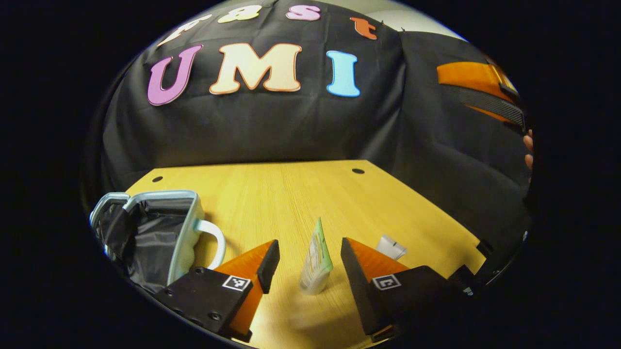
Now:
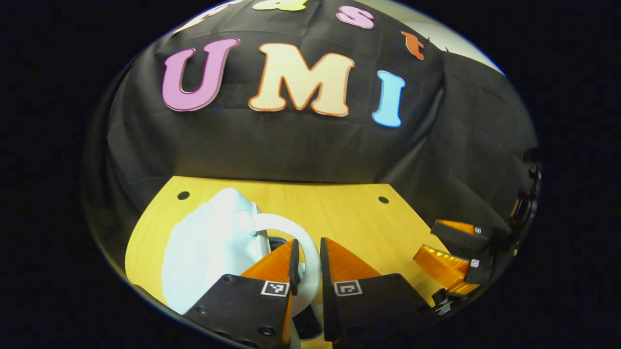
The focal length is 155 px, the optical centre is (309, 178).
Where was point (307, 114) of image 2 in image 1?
[261, 93]
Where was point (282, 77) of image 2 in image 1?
[236, 67]
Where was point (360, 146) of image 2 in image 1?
[320, 118]
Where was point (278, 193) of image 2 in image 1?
[241, 171]
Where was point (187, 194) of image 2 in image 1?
[161, 178]
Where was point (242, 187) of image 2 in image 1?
[209, 170]
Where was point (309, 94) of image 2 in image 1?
[260, 76]
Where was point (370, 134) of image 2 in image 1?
[329, 105]
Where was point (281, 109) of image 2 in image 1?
[236, 91]
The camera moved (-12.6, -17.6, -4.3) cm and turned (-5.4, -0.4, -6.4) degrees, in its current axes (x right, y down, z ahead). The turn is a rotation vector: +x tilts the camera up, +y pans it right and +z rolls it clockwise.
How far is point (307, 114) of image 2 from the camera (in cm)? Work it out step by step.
Same point in image 1: (261, 93)
Lens distortion: too large to triangulate
Depth ~ 47.7 cm
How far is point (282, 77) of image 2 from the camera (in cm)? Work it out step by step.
Same point in image 1: (236, 67)
Lens distortion: too large to triangulate
Depth ~ 37.8 cm
